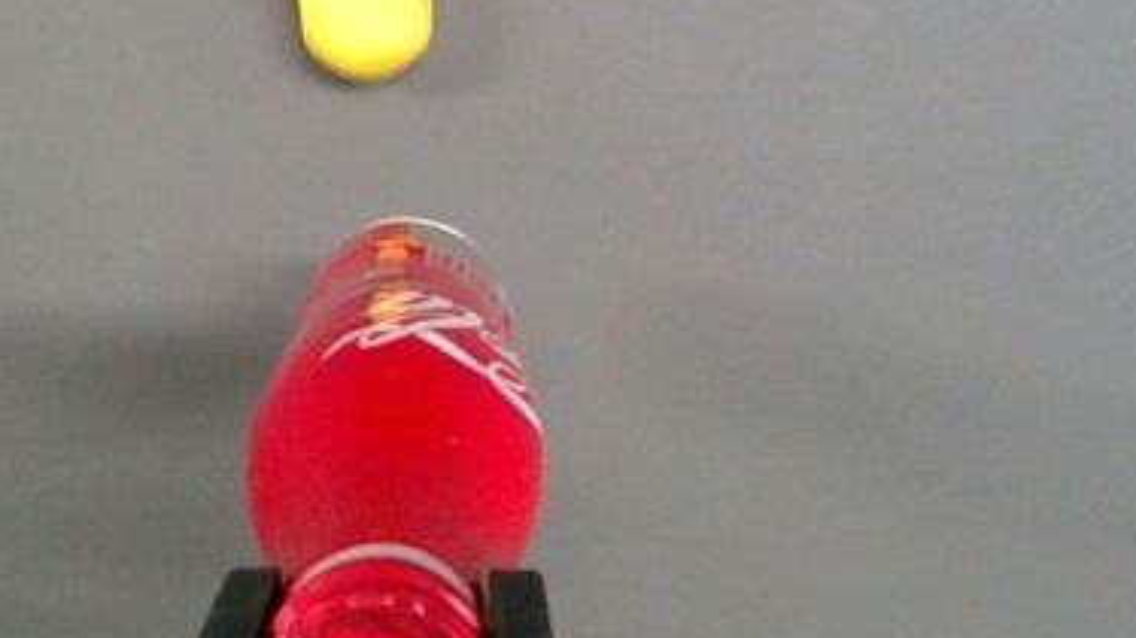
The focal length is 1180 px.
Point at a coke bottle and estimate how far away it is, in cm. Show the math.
Pixel: (399, 439)
Endpoints: (256, 533), (530, 533)
Apparent size = 530 - 256 = 274 px
True size ≈ 4.0 cm
Depth = focal length · true size / apparent size = 1180 · 4.0 / 274 = 17.2 cm
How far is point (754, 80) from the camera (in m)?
0.427
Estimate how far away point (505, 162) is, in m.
0.431
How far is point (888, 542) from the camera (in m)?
0.468
